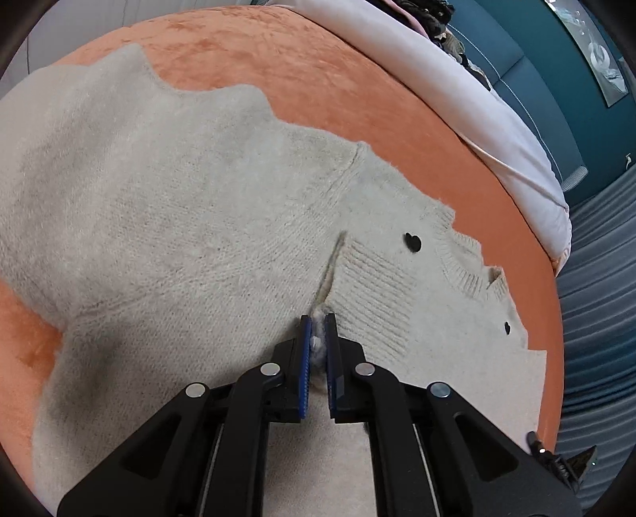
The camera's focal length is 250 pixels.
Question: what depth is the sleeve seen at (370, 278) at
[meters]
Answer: 0.156 m.

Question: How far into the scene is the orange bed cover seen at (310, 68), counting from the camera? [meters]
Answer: 0.254 m.

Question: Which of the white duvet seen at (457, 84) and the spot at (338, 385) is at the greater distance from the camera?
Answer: The white duvet seen at (457, 84).

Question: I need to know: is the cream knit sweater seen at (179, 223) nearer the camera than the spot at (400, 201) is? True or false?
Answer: True.

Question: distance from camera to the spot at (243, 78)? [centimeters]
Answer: 17.9 cm.

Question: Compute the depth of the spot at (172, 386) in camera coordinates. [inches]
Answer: 3.1 in.

